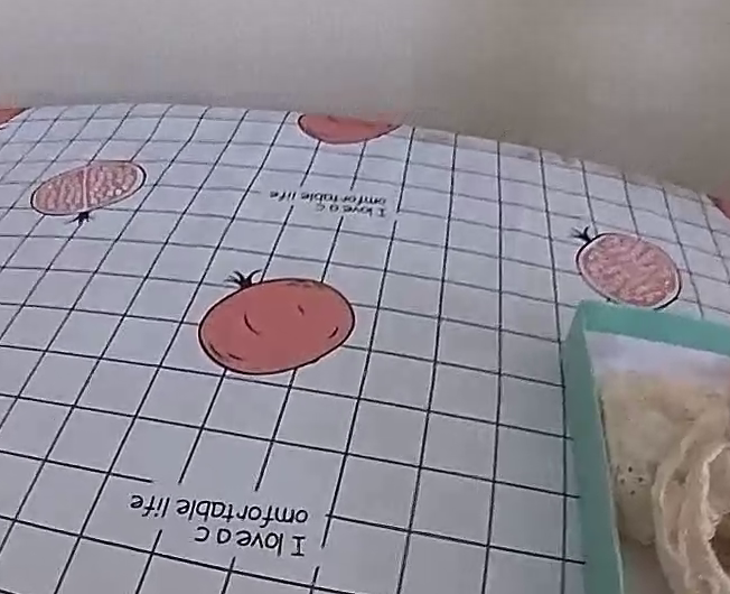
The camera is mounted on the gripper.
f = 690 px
Q1. How far from the camera would you say point [242, 444] is?
(A) 0.395 m
(B) 0.258 m
A1. B

Q2. Estimate how far from the lens point [28, 200] is.
(A) 0.567 m
(B) 0.391 m
A2. B

Q3. Depth to point [34, 476], please.
(A) 0.239 m
(B) 0.161 m
A3. A

Q4. What's the depth of point [259, 326] in this frame?
(A) 0.310 m
(B) 0.144 m
A4. A

Q5. Which is nearer to us in this shot, point [530, 307] or point [246, 451]?
(A) point [530, 307]
(B) point [246, 451]
A5. B

Q6. Find the distance between point [494, 504] and the camera.
(A) 0.027 m
(B) 0.246 m
(C) 0.057 m
(D) 0.118 m
A6. B

